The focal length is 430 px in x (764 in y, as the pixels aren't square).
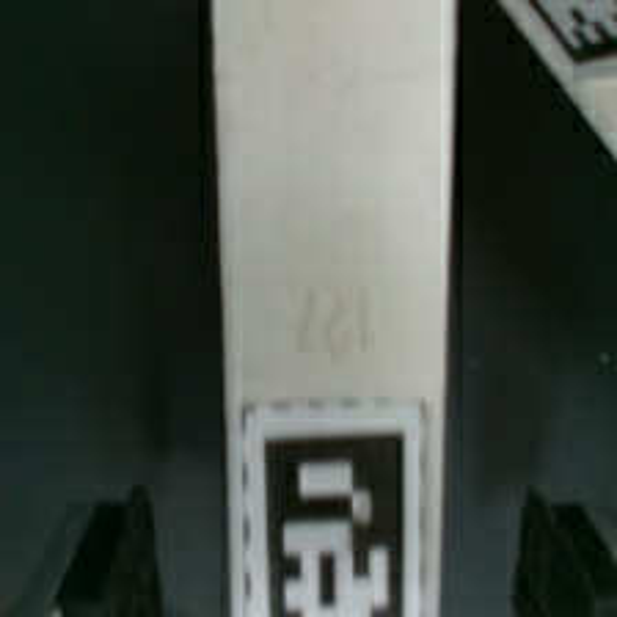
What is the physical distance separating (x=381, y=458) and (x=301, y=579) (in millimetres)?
16

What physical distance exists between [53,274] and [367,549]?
0.070m

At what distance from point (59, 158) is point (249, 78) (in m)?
0.051

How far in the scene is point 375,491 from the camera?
62 mm

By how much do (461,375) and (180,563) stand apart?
0.214 ft

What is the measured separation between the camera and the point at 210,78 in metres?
0.084

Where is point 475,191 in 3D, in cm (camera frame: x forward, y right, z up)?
(8.7, 3.2, 1.3)

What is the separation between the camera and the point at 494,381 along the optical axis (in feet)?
0.300

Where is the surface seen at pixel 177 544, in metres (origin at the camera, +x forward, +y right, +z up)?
(0.096, -0.030, -0.030)

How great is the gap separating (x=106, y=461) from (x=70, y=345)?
16 mm

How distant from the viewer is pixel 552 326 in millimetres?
90

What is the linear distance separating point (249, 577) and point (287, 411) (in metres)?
0.015

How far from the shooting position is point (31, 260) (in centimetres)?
8.9

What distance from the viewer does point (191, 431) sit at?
9.3cm

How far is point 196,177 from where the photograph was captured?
8.6 cm

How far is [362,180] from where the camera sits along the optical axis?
5.7cm

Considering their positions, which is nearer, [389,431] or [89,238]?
[389,431]

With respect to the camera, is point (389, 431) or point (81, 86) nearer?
point (389, 431)

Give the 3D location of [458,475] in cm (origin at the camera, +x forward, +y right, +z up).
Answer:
(9.4, 3.1, -2.1)

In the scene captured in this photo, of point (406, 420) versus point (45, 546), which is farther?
point (45, 546)

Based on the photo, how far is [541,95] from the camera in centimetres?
8.4
